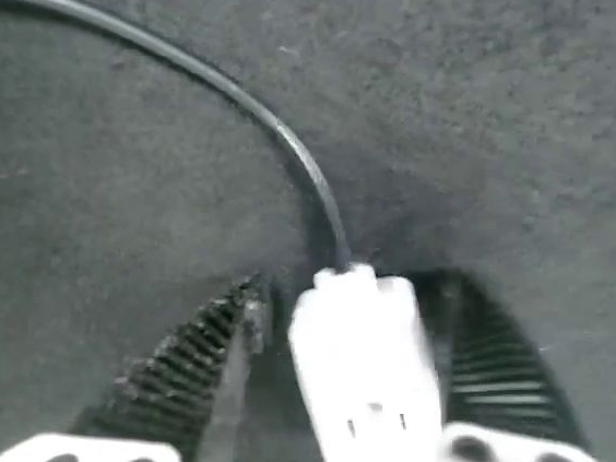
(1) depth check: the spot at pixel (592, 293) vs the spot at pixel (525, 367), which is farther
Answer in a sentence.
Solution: The spot at pixel (592, 293) is further.
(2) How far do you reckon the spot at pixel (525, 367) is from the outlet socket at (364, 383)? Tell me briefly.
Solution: approx 3.4 centimetres
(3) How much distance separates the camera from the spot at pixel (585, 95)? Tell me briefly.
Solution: Maybe 10.4 centimetres.
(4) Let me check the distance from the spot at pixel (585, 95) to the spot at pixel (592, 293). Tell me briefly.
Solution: 5.2 centimetres
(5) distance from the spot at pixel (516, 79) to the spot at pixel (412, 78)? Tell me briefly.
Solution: Around 2.1 centimetres, point to point.
